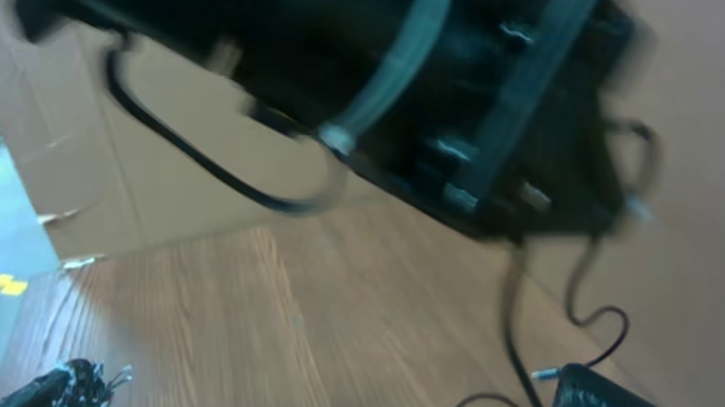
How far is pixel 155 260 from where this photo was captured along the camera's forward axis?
0.846m

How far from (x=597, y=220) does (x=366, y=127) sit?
98mm

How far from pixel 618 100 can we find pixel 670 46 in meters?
0.085

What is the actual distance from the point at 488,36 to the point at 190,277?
2.564 feet

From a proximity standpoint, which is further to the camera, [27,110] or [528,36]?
[27,110]

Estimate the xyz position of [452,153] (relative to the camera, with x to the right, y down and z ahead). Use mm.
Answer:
(21, -12, 117)

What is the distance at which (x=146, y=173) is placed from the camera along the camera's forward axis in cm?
80.1

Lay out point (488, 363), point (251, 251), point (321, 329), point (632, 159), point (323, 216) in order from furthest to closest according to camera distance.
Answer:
point (323, 216) > point (251, 251) > point (321, 329) > point (488, 363) > point (632, 159)

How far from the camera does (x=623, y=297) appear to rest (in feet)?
2.060

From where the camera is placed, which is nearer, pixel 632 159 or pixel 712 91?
pixel 712 91

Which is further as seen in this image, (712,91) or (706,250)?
(706,250)

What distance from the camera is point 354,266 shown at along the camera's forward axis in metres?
0.827

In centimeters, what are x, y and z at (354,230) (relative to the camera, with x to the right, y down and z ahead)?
(-1.6, 5.2, 91.4)

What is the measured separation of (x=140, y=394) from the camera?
61.7 cm

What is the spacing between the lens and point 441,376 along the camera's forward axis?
64.0 cm

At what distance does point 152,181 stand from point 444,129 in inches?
31.22

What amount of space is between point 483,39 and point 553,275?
27.88 inches

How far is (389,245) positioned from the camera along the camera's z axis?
87.3 cm

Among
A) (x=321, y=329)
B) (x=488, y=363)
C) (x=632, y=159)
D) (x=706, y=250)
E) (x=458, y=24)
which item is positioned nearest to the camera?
(x=458, y=24)

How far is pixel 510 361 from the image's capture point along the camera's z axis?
0.658 metres

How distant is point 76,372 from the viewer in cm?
8.0

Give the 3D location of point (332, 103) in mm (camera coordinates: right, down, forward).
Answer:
(-8, -25, 120)

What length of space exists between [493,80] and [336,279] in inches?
27.70
